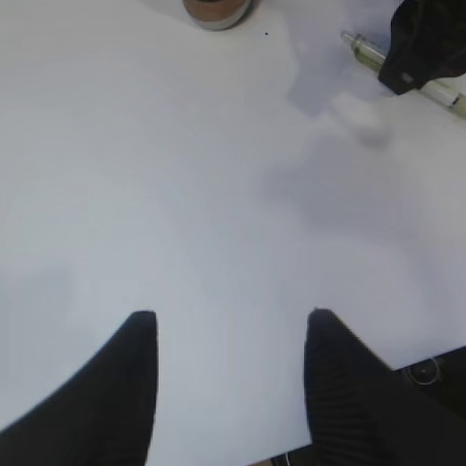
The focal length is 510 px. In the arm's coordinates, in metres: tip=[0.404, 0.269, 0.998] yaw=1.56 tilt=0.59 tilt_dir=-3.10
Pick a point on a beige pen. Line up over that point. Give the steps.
Beige pen: at (366, 52)
Where the gripper would land: (236, 335)
Error right in the picture ≈ 0.094 m
Error up in the picture ≈ 0.202 m
Picture right, in the arm's axes = (cos(yaw), sin(yaw)) = (cos(1.56), sin(1.56)) = (0.011, 1.000)
Picture up, in the arm's axes = (-sin(yaw), cos(yaw)) = (-1.000, 0.011)
Move = error right × picture right + error up × picture up = 0.094 × (0.011, 1.000) + 0.202 × (-1.000, 0.011) = (-0.201, 0.096) m
Target = tip + move = (0.404, 0.269) + (-0.201, 0.096) = (0.203, 0.365) m
Distance to move = √((-0.201)² + 0.096²) = 0.223 m
Lined up already (within 0.02 m)? 0.223 ≥ 0.02, so no
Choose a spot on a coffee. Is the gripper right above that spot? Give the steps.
Coffee: at (217, 5)
Where the gripper would land: (236, 335)
Error right in the picture ≈ -0.014 m
Error up in the picture ≈ 0.221 m
Picture right, in the arm's axes = (cos(yaw), sin(yaw)) = (cos(1.56), sin(1.56)) = (0.011, 1.000)
Picture up, in the arm's axes = (-sin(yaw), cos(yaw)) = (-1.000, 0.011)
Move = error right × picture right + error up × picture up = -0.014 × (0.011, 1.000) + 0.221 × (-1.000, 0.011) = (-0.221, -0.012) m
Target = tip + move = (0.404, 0.269) + (-0.221, -0.012) = (0.183, 0.257) m
Distance to move = √((-0.221)² + (-0.012)²) = 0.221 m
Lined up (within 0.02 m)? 0.221 ≥ 0.02, so no
